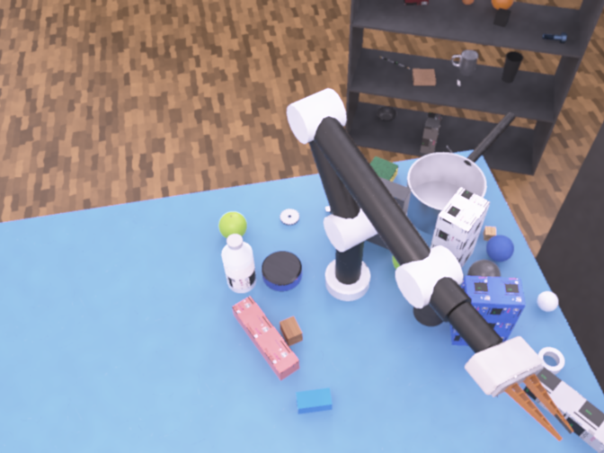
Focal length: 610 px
the box @ (583, 415) z distance from camera	1.07 m
lens-to-spot at (460, 243) distance	1.18 m
the ball @ (547, 301) observed depth	1.21 m
the gear @ (288, 219) z-depth	1.38 m
camera-to-spot at (100, 265) distance	1.33 m
distance the gear @ (288, 219) to the ball @ (547, 301)	0.57 m
lens-to-block @ (291, 331) distance	1.19 m
lens-to-spot at (336, 124) distance	1.02 m
